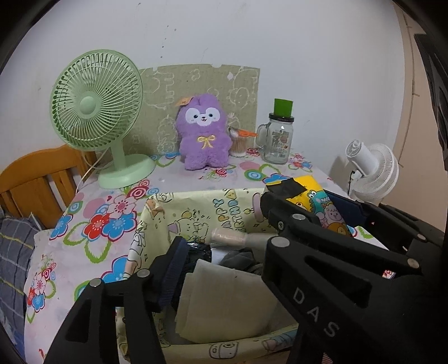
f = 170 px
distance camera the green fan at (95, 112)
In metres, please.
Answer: 0.219 m.
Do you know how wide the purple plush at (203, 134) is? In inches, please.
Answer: 5.3 in.
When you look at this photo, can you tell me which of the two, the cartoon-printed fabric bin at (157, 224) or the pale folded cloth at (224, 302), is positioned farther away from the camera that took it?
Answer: The cartoon-printed fabric bin.
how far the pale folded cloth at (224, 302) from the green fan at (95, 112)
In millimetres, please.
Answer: 349 mm.
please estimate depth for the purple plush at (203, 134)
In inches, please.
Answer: 15.8 in.
